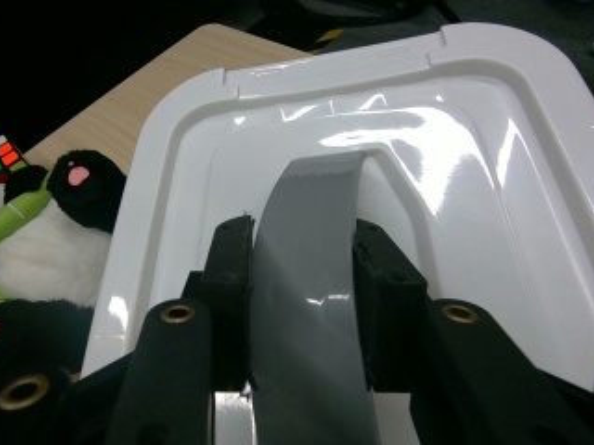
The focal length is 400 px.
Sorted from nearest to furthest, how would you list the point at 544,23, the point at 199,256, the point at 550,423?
the point at 550,423, the point at 199,256, the point at 544,23

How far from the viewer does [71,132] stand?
47.3 cm

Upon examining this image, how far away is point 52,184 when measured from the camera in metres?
0.246

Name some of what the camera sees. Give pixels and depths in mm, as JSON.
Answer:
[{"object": "grey tape handle", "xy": [312, 279], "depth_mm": 85}]

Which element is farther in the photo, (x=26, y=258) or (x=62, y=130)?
(x=62, y=130)

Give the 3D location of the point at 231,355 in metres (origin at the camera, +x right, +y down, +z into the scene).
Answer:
(-0.013, 0.026, 0.078)

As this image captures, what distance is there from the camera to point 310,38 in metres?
1.629

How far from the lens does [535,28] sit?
60.00 inches

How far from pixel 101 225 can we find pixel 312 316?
226 millimetres

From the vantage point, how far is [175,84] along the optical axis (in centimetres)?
50.6

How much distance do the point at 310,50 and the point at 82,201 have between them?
149.5 cm

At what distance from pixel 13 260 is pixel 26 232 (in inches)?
0.84

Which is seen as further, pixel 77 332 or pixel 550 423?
pixel 77 332

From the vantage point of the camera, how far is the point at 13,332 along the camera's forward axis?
0.661ft

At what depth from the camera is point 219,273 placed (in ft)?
0.258

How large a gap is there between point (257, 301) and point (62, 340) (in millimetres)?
191

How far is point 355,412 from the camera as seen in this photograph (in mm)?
75

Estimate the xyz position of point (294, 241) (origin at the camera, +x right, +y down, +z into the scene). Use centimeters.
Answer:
(-0.1, 0.4, 9.1)
